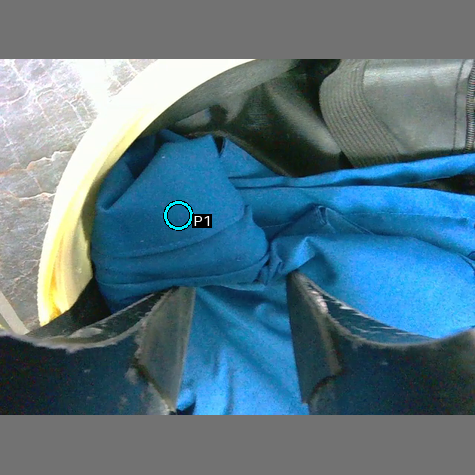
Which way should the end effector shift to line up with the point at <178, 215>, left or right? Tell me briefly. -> Left for the point at <178, 215>.
